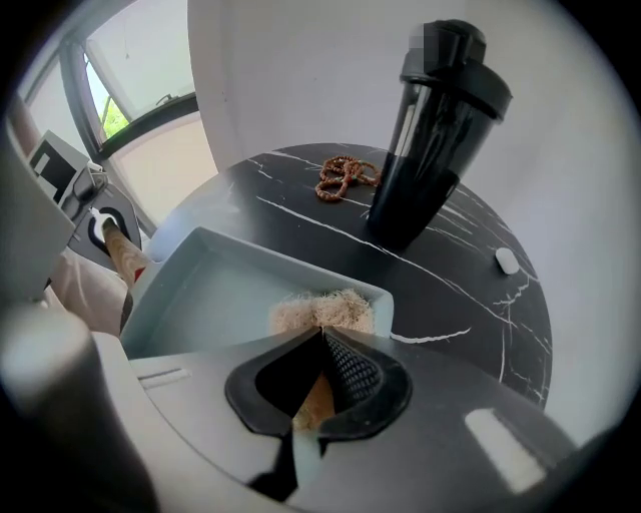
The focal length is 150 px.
[INFO] pixel (433, 227) depth estimate: 201 mm
[INFO] sensor-to-pixel (378, 196) distance: 158 mm
[INFO] pixel (420, 197) compared to pixel (267, 244), nearer: Pixel (420, 197)
[INFO] pixel (436, 242) camera depth: 184 mm
[INFO] shallower of pixel (353, 320) and pixel (336, 254): Pixel (353, 320)
[INFO] pixel (436, 242) distance from pixel (420, 197): 101 mm
